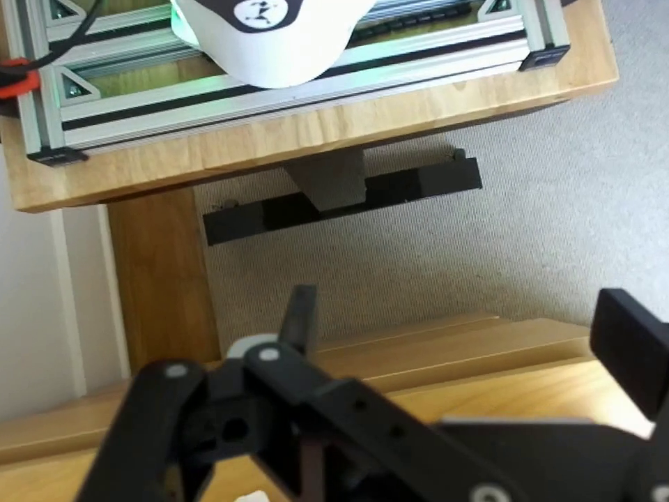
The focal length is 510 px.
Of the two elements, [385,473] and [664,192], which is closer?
[385,473]

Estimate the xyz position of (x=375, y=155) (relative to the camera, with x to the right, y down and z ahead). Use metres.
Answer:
(0.099, -0.227, 1.208)

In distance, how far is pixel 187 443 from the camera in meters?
0.10

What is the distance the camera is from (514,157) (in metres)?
1.18

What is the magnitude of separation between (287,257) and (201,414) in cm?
110.6

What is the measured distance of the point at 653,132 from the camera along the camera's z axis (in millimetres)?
1160

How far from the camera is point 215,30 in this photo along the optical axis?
0.40 metres

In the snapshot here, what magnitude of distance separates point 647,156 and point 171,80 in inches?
43.53

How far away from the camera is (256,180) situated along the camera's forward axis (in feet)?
4.05

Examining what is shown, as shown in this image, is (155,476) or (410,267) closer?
(155,476)

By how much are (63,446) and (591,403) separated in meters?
0.50

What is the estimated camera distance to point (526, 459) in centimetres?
8.5

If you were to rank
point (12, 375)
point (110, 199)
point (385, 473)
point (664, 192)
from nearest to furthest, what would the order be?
point (385, 473) < point (110, 199) < point (12, 375) < point (664, 192)

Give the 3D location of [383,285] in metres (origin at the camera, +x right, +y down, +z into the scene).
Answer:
(0.115, 0.080, 1.184)

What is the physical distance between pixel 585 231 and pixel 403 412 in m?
1.21

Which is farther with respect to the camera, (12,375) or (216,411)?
(12,375)

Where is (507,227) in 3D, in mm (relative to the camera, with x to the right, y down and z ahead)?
(403, -54, 1171)

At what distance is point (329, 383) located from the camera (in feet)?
0.32

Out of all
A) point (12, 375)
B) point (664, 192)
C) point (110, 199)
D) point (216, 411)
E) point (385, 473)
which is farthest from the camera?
point (664, 192)

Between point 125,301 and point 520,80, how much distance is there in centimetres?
104.6

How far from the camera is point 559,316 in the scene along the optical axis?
3.773 feet

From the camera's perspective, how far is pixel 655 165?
1.16 metres

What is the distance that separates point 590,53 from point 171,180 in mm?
422
